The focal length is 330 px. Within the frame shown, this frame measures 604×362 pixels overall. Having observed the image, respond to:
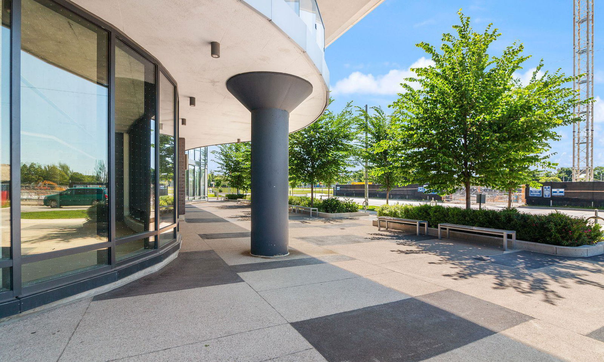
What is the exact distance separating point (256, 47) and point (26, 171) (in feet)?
12.8

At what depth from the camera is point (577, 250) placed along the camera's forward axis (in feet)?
26.1

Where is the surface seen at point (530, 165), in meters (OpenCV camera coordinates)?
(7.50, -0.50, 10.74)

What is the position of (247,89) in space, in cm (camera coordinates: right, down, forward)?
(-122, -203, 727)

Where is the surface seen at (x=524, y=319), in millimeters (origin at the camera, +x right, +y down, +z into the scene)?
(2847, 1770, 4188)

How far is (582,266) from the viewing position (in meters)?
7.14

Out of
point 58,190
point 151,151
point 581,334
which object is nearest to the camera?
point 581,334

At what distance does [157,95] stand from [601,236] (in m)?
11.9

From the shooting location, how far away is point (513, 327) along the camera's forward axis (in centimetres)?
392

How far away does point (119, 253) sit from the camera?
5.63 m

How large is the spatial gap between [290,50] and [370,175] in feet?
42.3

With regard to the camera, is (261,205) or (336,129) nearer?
(261,205)

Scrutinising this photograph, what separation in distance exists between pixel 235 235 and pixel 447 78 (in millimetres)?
8811

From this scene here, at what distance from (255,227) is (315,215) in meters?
11.3

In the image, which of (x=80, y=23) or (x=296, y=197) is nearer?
(x=80, y=23)

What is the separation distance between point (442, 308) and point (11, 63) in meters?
6.39

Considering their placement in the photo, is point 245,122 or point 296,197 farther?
point 296,197

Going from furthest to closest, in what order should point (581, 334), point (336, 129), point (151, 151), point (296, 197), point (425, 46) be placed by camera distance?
point (296, 197) > point (336, 129) > point (425, 46) > point (151, 151) > point (581, 334)

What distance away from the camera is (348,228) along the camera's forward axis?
13.5m

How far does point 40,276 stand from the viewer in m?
4.42

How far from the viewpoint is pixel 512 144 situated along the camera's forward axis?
375 inches

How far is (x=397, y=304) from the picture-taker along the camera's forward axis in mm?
4652

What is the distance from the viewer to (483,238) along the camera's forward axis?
389 inches
